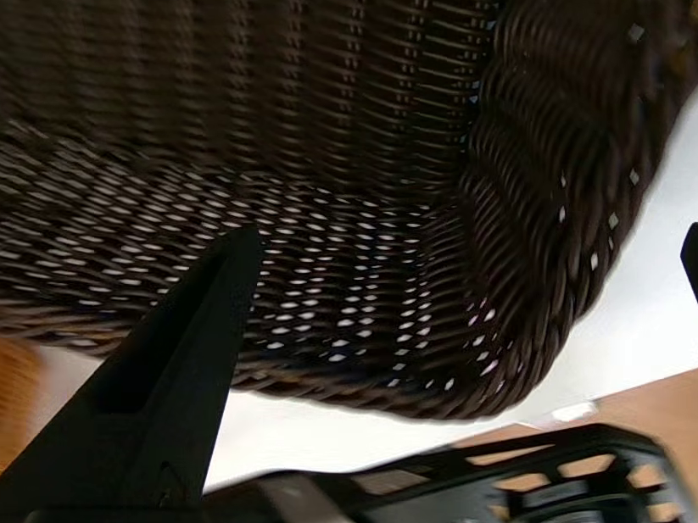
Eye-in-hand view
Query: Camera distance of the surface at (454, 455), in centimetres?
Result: About 36.1cm from the camera.
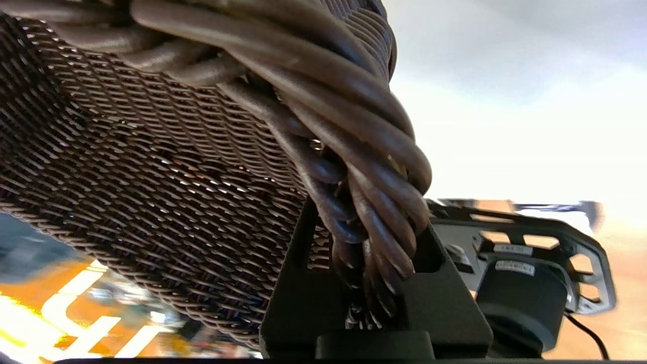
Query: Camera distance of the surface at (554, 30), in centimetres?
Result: About 26.3cm from the camera.
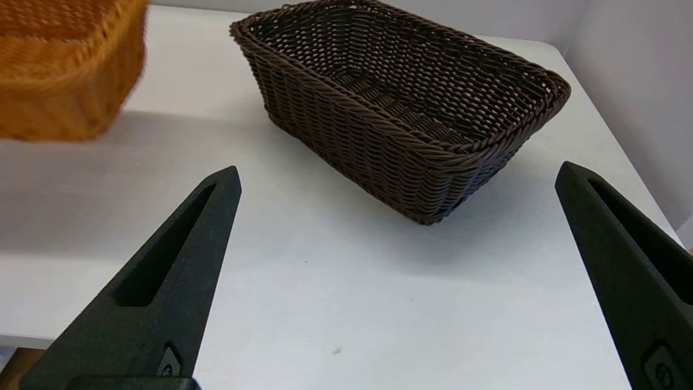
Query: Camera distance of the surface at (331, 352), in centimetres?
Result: About 27.1cm from the camera.
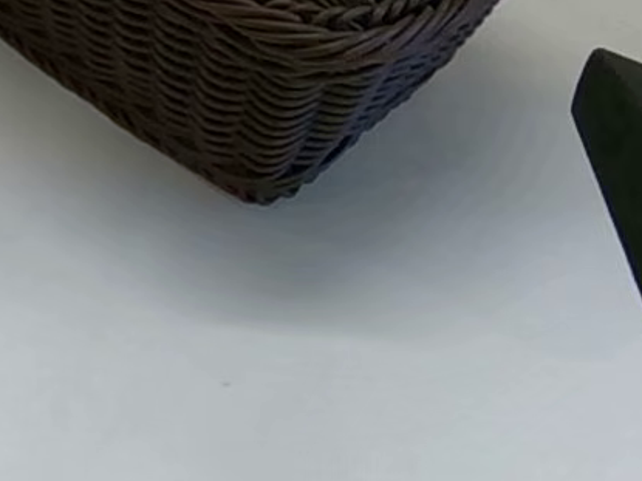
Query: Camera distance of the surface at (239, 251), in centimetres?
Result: About 34.8cm from the camera.
